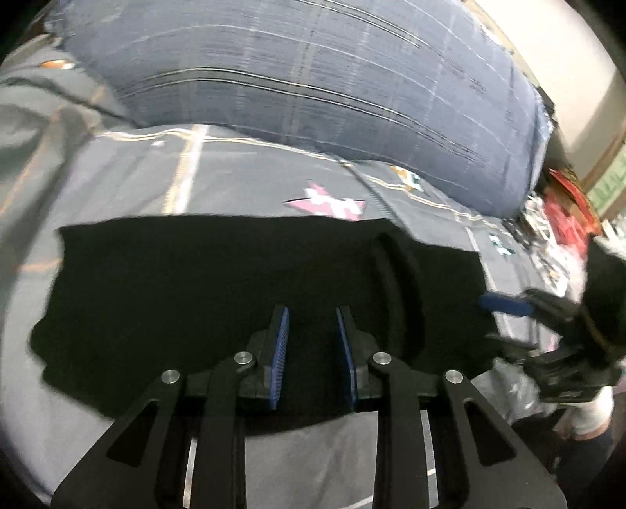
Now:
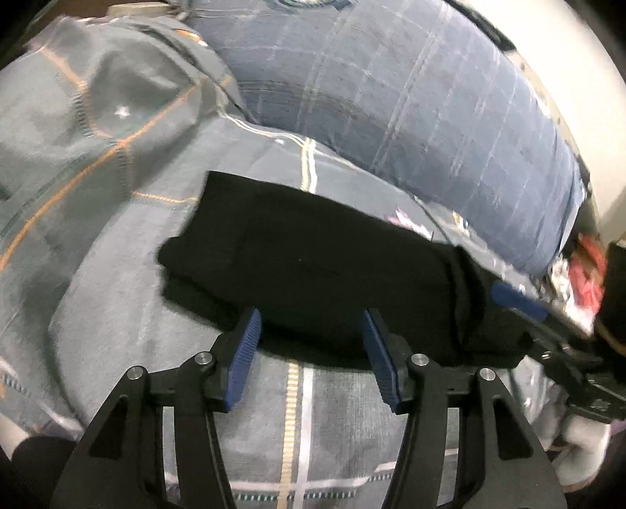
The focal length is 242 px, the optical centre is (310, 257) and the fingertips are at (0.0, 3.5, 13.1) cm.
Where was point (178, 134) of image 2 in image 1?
[47, 182]
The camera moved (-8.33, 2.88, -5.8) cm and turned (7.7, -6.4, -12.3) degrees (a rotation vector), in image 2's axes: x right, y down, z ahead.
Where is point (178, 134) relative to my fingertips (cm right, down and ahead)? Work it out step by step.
In image 1: (47, 182)
Lens distortion: too large to triangulate
Depth by eye ~ 21.8 cm
Right of the camera ~ -14.9 cm
Down from the camera ~ -13.9 cm
From the fingertips = (right, down, depth) - fingertips = (-14.9, -13.9, 21.8) - (0.0, 3.5, 13.1) = (-14.9, -17.4, 8.7) cm
Is that point where the fingertips would close? no
